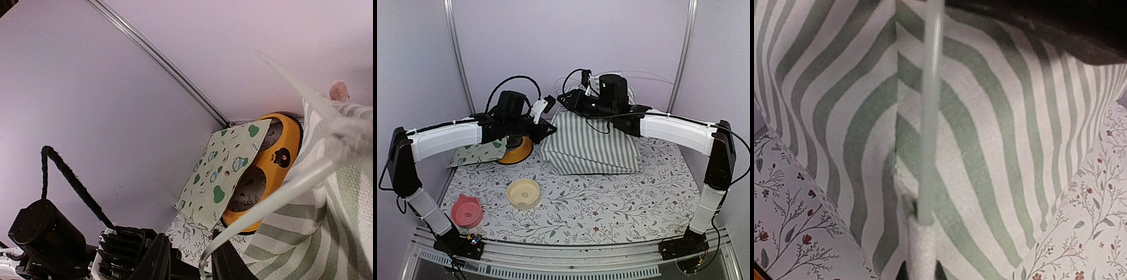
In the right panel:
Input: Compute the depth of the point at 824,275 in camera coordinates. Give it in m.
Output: 0.272
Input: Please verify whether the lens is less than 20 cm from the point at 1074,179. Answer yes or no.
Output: No.
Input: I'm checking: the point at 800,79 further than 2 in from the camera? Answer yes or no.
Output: Yes.
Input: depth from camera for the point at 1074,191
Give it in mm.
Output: 383
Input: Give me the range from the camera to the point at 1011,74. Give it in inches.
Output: 3.5
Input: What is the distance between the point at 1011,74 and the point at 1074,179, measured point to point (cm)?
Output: 38.3
